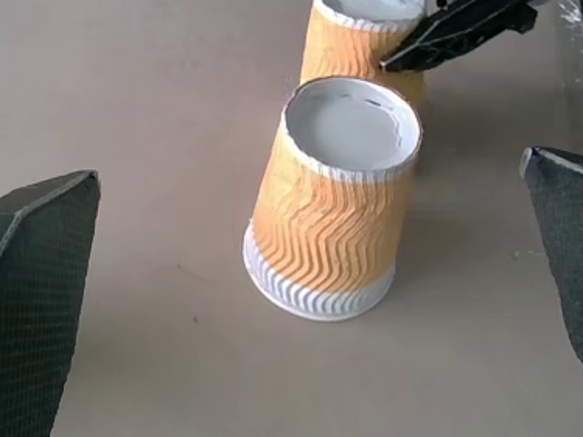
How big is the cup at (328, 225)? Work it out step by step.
True size: about 9.9 cm
Endpoints: (301, 314), (372, 82)
Size in pixels = sqrt((372 - 301)^2 + (314 - 82)^2) = 243 px
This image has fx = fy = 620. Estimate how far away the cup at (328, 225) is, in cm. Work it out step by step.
Distance = focal length * true size / size in pixels = 620 * 9.9 / 243 = 25.3 cm
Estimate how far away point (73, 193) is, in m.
0.087
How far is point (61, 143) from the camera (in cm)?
31.6
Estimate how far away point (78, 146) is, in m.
0.315
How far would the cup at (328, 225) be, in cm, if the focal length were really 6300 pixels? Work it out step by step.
Distance = focal length * true size / size in pixels = 6300 * 9.9 / 243 = 256.7 cm
